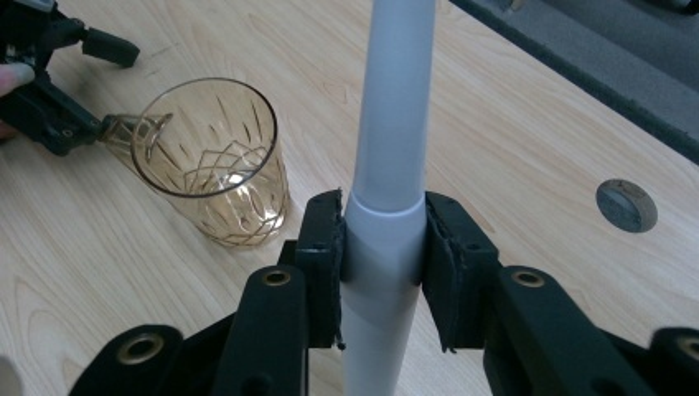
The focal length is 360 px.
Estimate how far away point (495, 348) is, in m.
0.072
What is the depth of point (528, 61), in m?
0.365
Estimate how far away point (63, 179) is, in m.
0.287
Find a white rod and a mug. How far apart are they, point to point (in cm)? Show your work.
White rod: pixel (396, 99), depth ≈ 7.2 cm
Mug: pixel (210, 155), depth ≈ 26.4 cm
Difference across the image ≈ 11.2 cm
Depth difference = 26.4 − 7.2 = 19.2 cm
Straight-line distance = √(difference across the image² + depth difference²) = √(11.2² + 19.2²) = 22.2 cm
